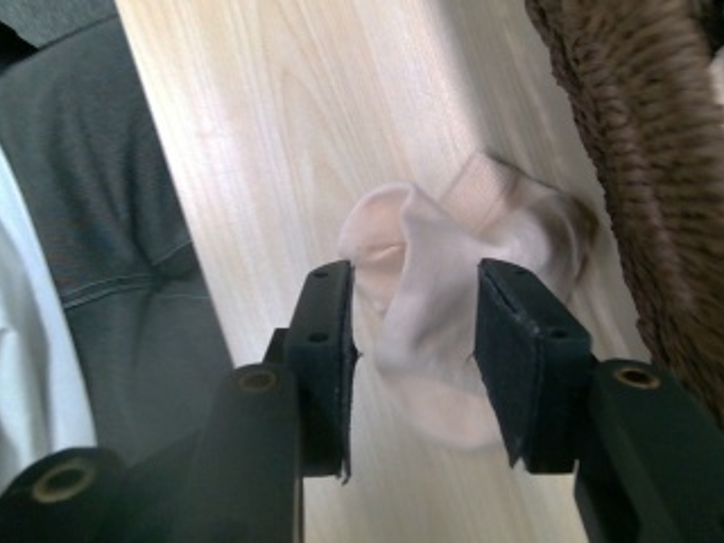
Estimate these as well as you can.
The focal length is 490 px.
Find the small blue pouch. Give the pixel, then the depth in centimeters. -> not in the image
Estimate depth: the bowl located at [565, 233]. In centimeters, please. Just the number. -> bowl not found
